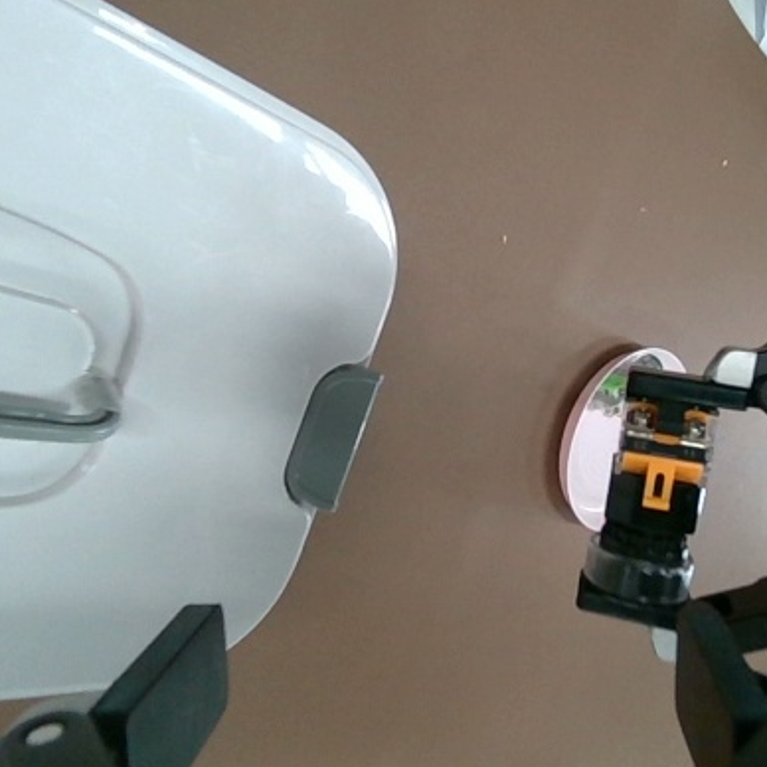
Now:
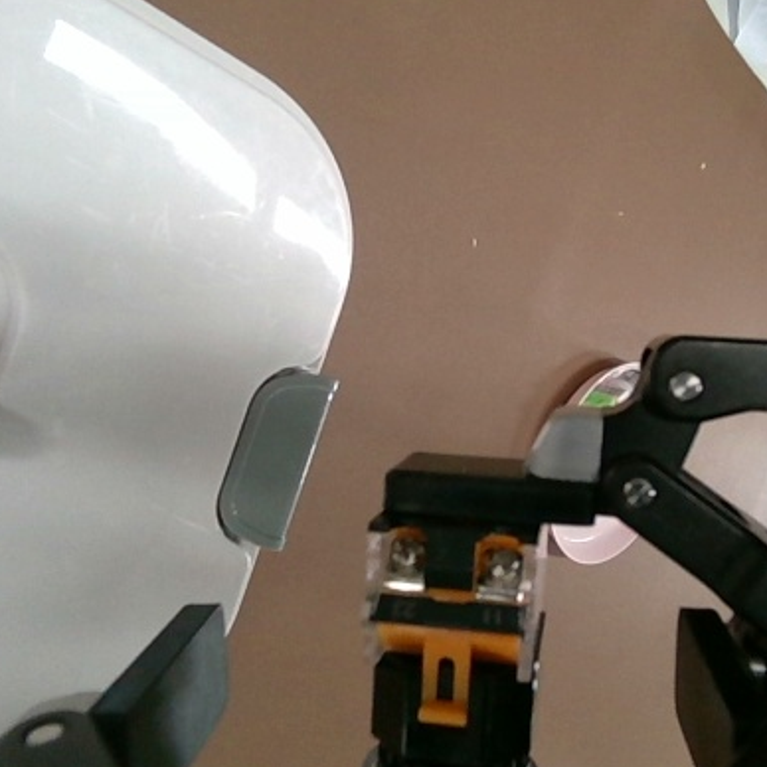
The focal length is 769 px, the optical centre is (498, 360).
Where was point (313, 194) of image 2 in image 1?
[366, 224]
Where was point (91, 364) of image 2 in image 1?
[193, 363]
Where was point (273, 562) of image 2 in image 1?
[327, 522]
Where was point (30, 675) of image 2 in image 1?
[144, 600]
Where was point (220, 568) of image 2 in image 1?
[286, 524]
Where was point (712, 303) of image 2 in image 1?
[730, 291]
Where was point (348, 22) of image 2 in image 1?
[396, 46]
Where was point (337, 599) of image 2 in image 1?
[375, 554]
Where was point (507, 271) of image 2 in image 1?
[534, 265]
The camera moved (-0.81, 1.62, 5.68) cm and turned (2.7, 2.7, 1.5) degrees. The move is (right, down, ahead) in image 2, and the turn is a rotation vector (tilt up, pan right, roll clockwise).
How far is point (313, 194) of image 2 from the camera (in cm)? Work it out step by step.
In image 1: (366, 224)
Lens distortion: small
With the camera's turn undone = (366, 224) rotated by (-2.7, -2.7, -1.5) degrees = (326, 264)
Parallax in y = 264 - 194 = 70 px
Pixels from centre = 264 - 360 = -96 px
Depth = (focal length · move down - pixels from centre · move ahead) / parallax = (769 · 1.62 - (-96) · 5.68) / 70 = (1245.78 - (-545.28)) / 70 = 1791.06 / 70 = 25.6 cm
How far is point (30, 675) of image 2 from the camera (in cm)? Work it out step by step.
In image 1: (144, 600)
Lens distortion: small
With the camera's turn undone = (144, 600) rotated by (-2.7, -2.7, -1.5) degrees = (100, 657)
Parallax in x = 100 - 30 = 70 px
Pixels from centre = 100 - 498 = -398 px
Depth = (focal length · move right - pixels from centre · move ahead) / parallax = (769 · (-0.81) - (-398) · 5.68) / 70 = (-622.89 - (-2260.64)) / 70 = 1637.75 / 70 = 23.4 cm
